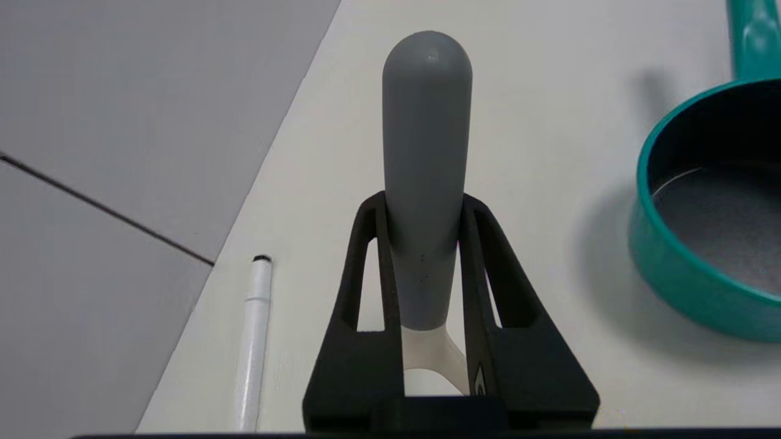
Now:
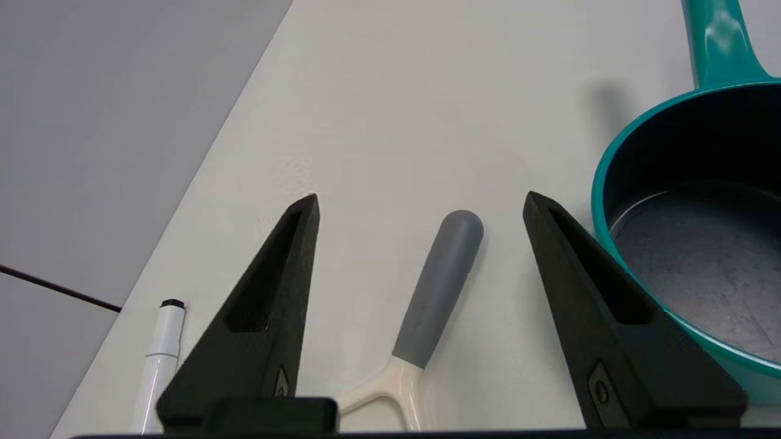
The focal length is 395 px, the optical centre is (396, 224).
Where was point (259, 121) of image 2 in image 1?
[324, 101]
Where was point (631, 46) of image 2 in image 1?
[675, 35]
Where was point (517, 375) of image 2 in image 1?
[565, 319]
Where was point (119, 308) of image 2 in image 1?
[213, 263]
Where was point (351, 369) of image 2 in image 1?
hidden
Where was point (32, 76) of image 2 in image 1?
[156, 64]
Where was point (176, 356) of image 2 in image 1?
[268, 301]
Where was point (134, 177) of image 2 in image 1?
[225, 151]
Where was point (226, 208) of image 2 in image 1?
[300, 179]
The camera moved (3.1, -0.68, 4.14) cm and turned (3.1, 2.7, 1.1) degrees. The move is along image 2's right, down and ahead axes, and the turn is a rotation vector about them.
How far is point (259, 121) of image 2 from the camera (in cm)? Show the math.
Same point in image 1: (324, 101)
Lens distortion: small
Corrected for the turn = (324, 101) rotated by (-3.1, -2.7, -1.1) degrees = (304, 125)
Disparity in x = 304 - 259 = 45 px
Pixels from centre = 304 - 396 = -92 px
Depth = (focal length × move right - pixels from centre × move ahead) / disparity = (395 × 3.1 - (-92) × 4.14) / 45 = (1224.5 - (-380.88)) / 45 = 1605.38 / 45 = 35.7 cm
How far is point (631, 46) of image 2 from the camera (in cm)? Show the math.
Same point in image 1: (675, 35)
Lens distortion: small
Corrected for the turn = (675, 35) rotated by (-3.1, -2.7, -1.1) degrees = (639, 61)
Disparity in y = 61 - 46 = 15 px
Pixels from centre = 61 - 224 = -163 px
Depth = (focal length × move down - pixels from centre × move ahead) / disparity = (395 × (-0.68) - (-163) × 4.14) / 15 = (-268.6 - (-674.82)) / 15 = 406.22 / 15 = 27.1 cm
